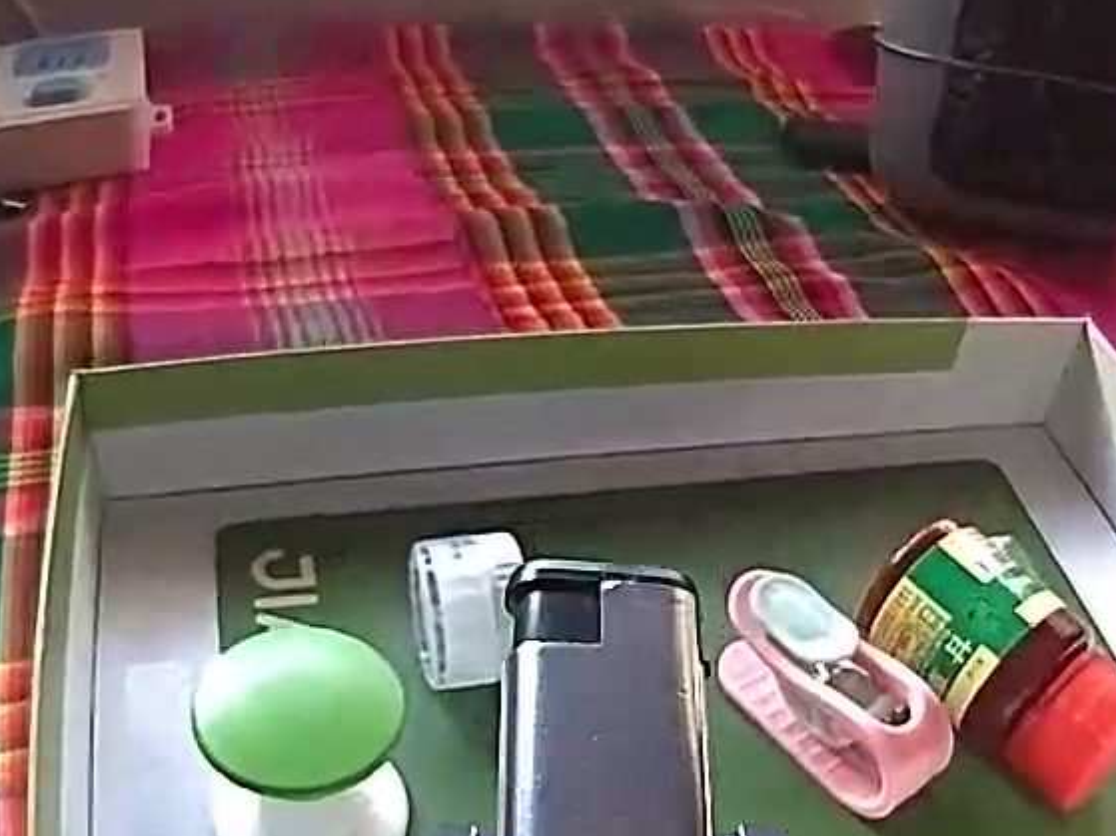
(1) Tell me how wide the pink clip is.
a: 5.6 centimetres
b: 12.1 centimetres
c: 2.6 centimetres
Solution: c
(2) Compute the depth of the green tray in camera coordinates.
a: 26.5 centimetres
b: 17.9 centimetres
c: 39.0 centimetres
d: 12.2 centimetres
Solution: a
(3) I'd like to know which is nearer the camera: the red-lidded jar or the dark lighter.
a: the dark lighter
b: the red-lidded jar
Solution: a
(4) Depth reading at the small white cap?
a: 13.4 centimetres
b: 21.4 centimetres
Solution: b
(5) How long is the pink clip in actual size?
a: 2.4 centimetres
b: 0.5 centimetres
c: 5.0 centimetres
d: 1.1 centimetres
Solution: c
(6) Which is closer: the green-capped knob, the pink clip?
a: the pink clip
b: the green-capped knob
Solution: b
